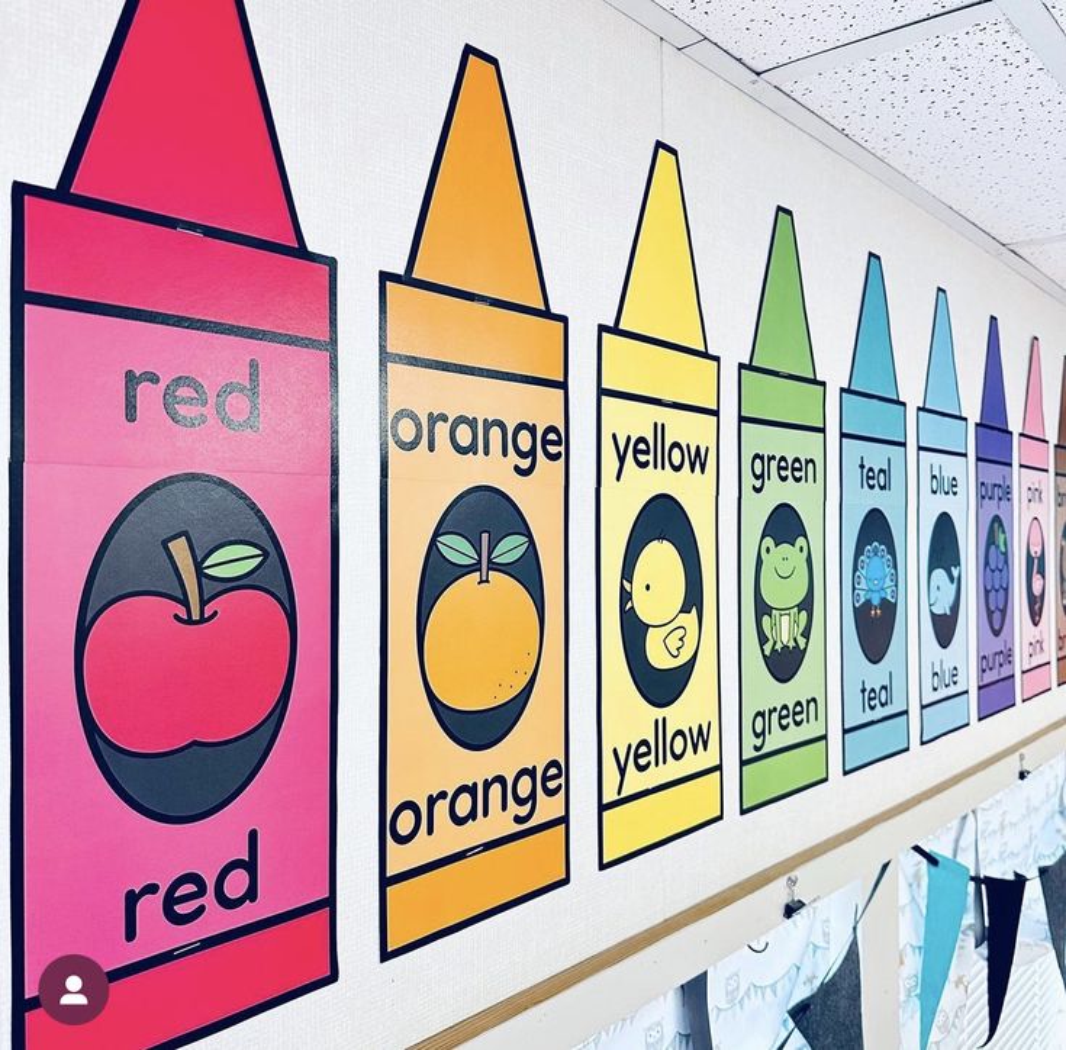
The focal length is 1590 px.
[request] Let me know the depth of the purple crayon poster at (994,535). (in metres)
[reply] Around 2.083 m
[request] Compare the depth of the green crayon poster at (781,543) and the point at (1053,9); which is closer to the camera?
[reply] The point at (1053,9)
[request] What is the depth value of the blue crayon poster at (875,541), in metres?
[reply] Around 1.749 m
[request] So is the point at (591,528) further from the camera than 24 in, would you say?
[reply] Yes
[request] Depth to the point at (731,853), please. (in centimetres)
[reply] Around 148.2 cm
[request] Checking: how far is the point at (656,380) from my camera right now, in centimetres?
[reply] Around 139.2 cm
